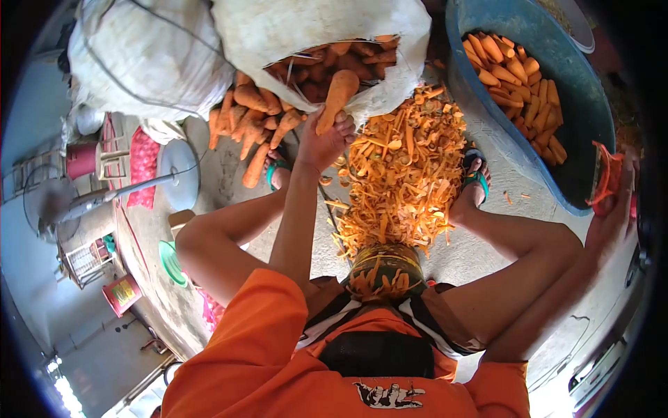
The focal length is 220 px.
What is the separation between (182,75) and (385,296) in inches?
30.48

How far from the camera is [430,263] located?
0.724m

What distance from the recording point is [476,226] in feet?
1.570

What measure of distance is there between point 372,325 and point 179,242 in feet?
1.327

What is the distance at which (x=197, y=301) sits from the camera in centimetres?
136.4

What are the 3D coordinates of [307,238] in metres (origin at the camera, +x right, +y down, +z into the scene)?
(-0.034, 0.054, 0.394)

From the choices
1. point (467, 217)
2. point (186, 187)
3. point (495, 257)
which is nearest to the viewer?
point (467, 217)

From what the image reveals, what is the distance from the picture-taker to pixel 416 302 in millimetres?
407

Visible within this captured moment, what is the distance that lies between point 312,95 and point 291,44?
231 millimetres

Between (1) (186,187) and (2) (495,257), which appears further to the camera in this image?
(1) (186,187)

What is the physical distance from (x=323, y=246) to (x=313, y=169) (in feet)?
1.572

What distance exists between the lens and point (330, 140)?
417 millimetres

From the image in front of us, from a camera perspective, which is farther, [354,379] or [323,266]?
[323,266]

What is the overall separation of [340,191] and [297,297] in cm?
50.7

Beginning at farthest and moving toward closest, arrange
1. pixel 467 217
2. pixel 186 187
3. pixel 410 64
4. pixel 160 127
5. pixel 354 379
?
1. pixel 186 187
2. pixel 160 127
3. pixel 467 217
4. pixel 410 64
5. pixel 354 379

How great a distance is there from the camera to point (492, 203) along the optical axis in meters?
0.603

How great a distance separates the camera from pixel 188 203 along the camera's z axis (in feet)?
3.315

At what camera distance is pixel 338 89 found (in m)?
0.368

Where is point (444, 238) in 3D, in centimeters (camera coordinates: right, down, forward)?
(42.5, 10.5, 68.8)

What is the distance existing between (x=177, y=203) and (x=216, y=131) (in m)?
0.573

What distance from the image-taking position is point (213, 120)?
0.773 meters

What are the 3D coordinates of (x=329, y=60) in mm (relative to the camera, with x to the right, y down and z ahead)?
(10, -475, 568)

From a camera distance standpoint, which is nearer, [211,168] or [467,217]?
[467,217]
